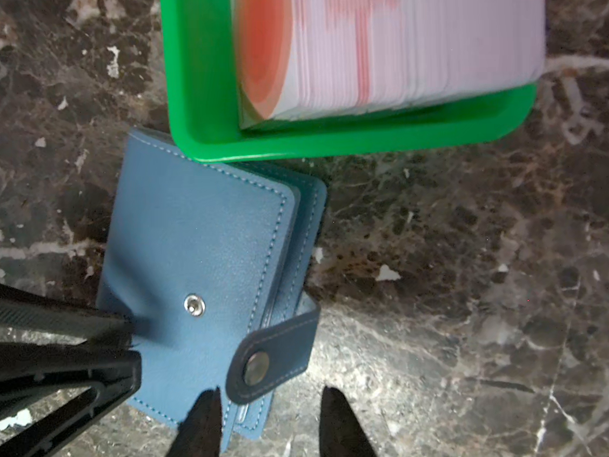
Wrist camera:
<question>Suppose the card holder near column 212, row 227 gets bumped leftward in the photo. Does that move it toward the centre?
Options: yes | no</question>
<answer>no</answer>
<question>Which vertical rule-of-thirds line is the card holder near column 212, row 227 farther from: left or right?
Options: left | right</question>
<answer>right</answer>
